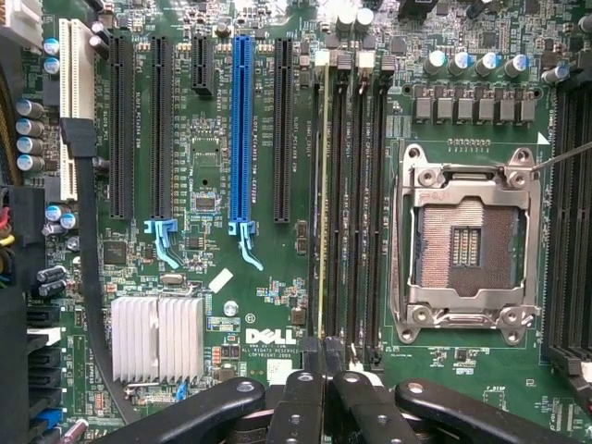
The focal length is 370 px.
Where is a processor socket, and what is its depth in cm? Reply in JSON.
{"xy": [467, 219], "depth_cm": 18.6}
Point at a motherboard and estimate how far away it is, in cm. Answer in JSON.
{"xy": [315, 166], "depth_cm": 18.6}
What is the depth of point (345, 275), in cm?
18.8
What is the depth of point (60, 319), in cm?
19.3
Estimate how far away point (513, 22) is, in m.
0.184
